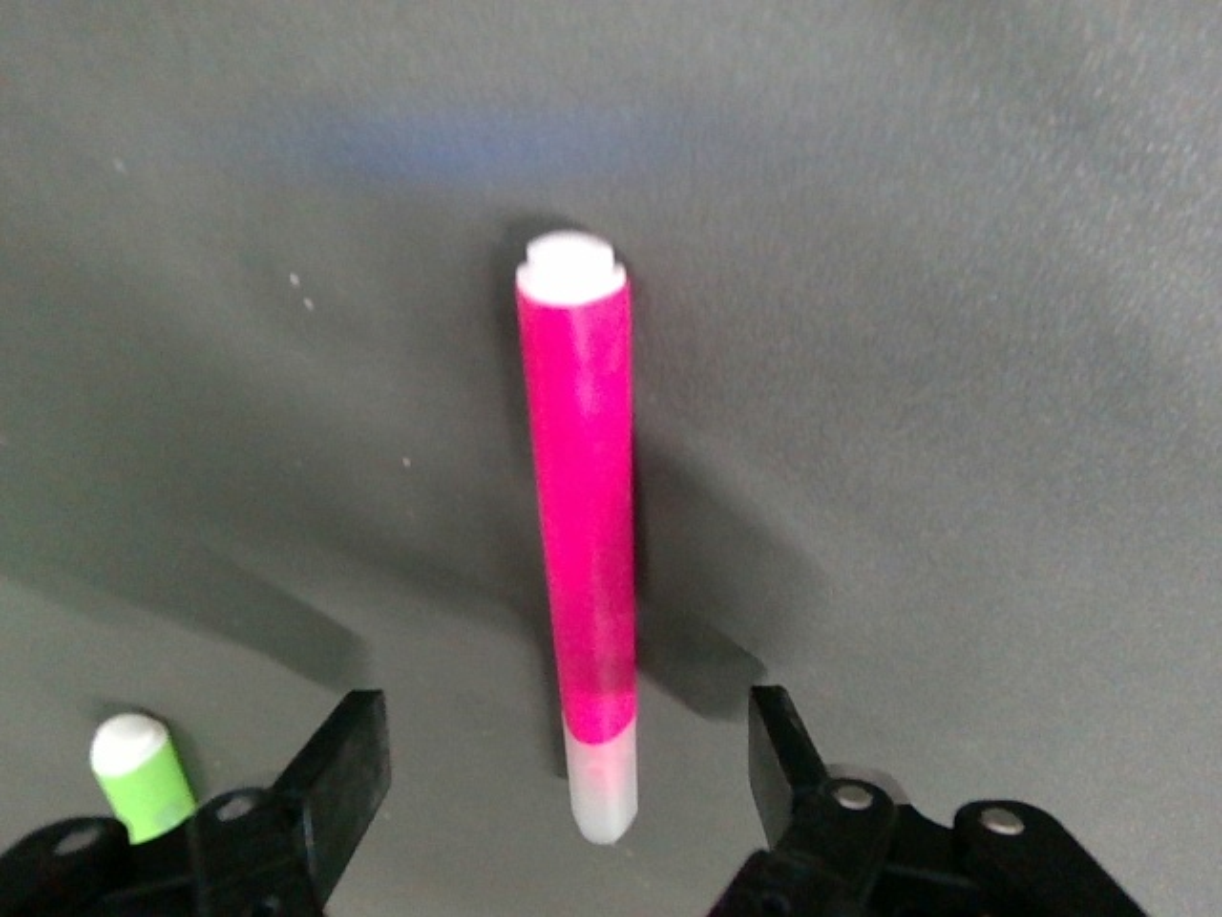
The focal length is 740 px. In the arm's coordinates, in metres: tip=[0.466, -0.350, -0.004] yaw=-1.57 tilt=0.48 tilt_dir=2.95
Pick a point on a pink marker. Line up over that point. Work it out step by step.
Pink marker: at (583, 554)
Going straight down, the gripper lands at: (570, 746)
Offset right in the image: about 0.008 m
Offset up in the image: about 0.067 m
Image right, in the arm's axes = (cos(yaw), sin(yaw)) = (cos(-1.57), sin(-1.57)) = (0.001, -1.000)
Image up, in the arm's axes = (-sin(yaw), cos(yaw)) = (1.000, 0.001)
Move = offset right * image right + offset up * image up = 0.008 * (0.001, -1.000) + 0.067 * (1.000, 0.001) = (0.067, -0.008) m
Target = tip + move = (0.466, -0.350) + (0.067, -0.008) = (0.533, -0.358) m
Length of the move = sqrt(0.067^2 + (-0.008)^2) = 0.067 m
Lined up before moving (within 0.02 m)? 0.067 >= 0.02, so no
